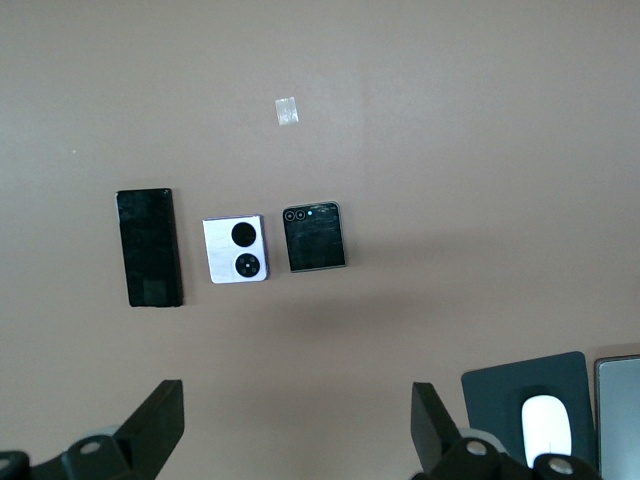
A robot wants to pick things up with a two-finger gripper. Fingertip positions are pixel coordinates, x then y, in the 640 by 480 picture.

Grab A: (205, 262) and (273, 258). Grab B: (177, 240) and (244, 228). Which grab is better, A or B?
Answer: A

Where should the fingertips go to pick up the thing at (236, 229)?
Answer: [[203, 251], [272, 245]]

